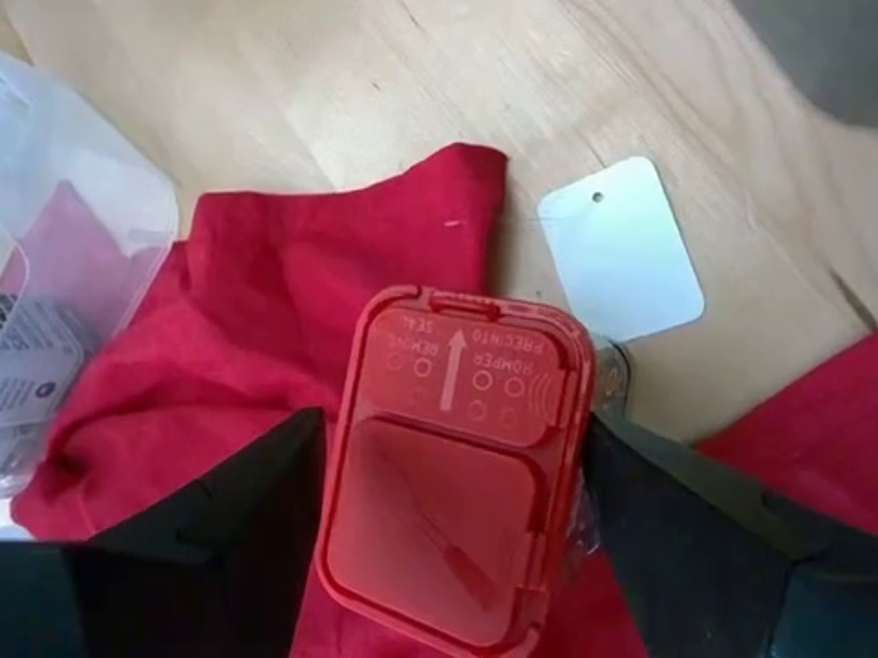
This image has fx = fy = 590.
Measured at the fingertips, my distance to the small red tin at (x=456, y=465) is 0.6cm.
